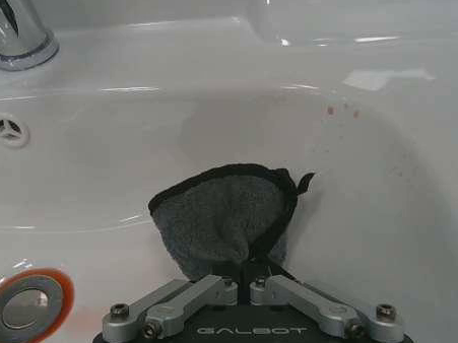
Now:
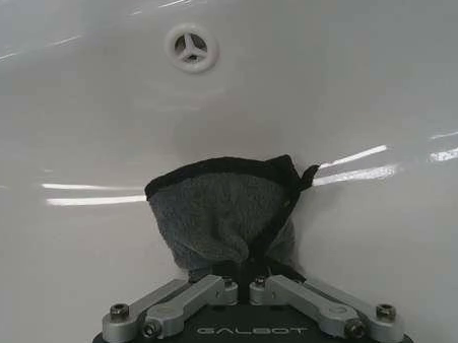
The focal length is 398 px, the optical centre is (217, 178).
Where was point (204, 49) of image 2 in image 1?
[19, 132]
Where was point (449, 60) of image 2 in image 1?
[180, 168]
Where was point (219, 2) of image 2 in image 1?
[31, 103]
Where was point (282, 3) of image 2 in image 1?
[74, 112]
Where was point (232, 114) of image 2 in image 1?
[39, 181]
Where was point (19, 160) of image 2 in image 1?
out of view
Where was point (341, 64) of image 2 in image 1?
[114, 159]
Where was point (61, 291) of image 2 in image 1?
out of view
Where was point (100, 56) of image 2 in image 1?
out of view
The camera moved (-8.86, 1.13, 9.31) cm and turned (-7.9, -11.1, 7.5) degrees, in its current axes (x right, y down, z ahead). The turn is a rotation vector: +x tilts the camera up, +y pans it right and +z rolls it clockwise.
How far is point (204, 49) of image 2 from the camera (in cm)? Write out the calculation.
In image 1: (19, 132)
Lens distortion: small
With the camera's turn undone = (19, 132) rotated by (7.9, 11.1, -7.5) degrees = (97, 101)
Disparity in x = 97 - 204 = -107 px
Pixels from centre = 97 - 217 = -120 px
Depth = (focal length * move right - pixels from centre * move ahead) / disparity = (398 * (-8.86) - (-120) * 9.31) / (-107) = (-3526.28 - (-1117.2)) / (-107) = -2409.08 / (-107) = 22.5 cm
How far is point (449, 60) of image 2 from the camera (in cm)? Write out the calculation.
In image 1: (180, 168)
Lens distortion: small
With the camera's turn undone = (180, 168) rotated by (7.9, 11.1, -7.5) degrees = (253, 112)
Disparity in x = 253 - 449 = -196 px
Pixels from centre = 253 - 217 = 36 px
Depth = (focal length * move right - pixels from centre * move ahead) / disparity = (398 * (-8.86) - 36 * 9.31) / (-196) = (-3526.28 - 335.16) / (-196) = -3861.44 / (-196) = 19.7 cm
